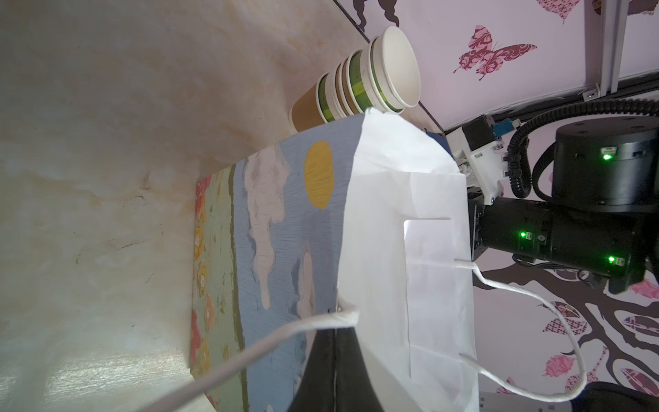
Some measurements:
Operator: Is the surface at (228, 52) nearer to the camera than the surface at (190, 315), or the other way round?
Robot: The surface at (190, 315).
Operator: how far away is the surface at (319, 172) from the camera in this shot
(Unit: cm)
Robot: Approx. 10.8 centimeters.
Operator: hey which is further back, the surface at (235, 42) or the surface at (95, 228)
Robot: The surface at (235, 42).
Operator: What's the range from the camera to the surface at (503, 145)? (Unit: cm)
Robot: Approx. 25.8 centimeters.
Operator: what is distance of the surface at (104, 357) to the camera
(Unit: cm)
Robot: Approx. 22.3 centimeters.
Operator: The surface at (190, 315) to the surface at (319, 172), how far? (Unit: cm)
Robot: Approx. 27.3 centimeters.
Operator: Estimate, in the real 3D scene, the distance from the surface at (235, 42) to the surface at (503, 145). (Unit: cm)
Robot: Approx. 37.9 centimeters.
